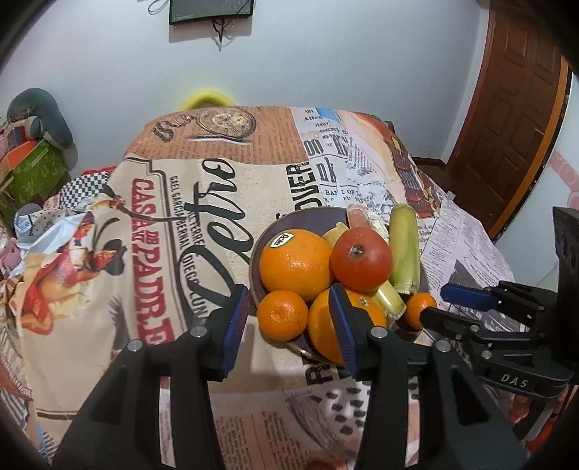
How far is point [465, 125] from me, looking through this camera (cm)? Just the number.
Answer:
137.9
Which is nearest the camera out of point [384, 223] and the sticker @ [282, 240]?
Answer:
sticker @ [282, 240]
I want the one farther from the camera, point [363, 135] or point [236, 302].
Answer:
point [363, 135]
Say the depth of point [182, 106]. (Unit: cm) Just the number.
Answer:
93.1
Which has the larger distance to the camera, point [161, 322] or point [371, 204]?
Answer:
point [371, 204]
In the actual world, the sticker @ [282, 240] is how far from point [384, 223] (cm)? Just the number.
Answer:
13.6
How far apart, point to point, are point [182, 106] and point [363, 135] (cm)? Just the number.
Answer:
98.3
